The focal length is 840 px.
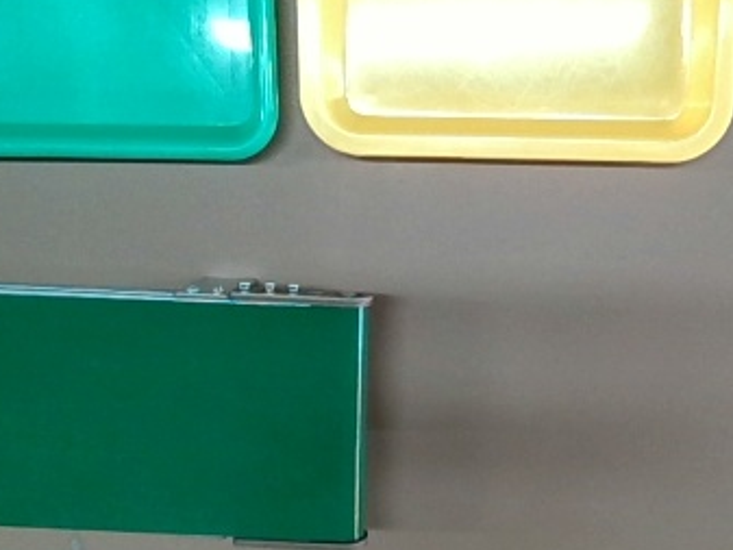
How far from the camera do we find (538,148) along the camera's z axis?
51.4 centimetres

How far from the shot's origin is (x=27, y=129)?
0.575 meters

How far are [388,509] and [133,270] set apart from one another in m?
0.235

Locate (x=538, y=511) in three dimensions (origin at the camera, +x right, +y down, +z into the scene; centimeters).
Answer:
(11.9, 16.5, 56.8)

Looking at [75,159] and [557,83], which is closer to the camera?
[557,83]

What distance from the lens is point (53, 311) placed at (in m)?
0.524

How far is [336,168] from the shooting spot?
0.555m

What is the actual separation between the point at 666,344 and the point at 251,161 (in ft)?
0.974

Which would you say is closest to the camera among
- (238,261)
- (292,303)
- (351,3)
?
(292,303)

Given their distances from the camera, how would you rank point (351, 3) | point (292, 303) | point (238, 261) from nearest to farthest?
1. point (292, 303)
2. point (351, 3)
3. point (238, 261)

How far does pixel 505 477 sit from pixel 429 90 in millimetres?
263

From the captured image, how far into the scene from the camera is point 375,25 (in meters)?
0.539

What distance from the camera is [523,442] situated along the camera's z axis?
0.562m

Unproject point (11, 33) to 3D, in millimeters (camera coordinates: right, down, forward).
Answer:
(-219, -151, 575)

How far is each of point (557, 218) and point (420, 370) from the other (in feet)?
0.447

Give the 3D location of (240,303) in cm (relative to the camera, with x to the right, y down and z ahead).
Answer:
(-7.2, 1.7, 51.0)

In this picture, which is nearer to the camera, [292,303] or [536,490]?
[292,303]

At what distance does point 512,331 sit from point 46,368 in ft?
0.939

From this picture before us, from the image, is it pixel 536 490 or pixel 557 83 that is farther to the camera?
pixel 536 490

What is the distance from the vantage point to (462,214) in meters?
0.546

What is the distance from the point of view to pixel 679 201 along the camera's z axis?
1.717ft

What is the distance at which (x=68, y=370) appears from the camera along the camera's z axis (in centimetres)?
52.9

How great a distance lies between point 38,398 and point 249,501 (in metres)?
0.139
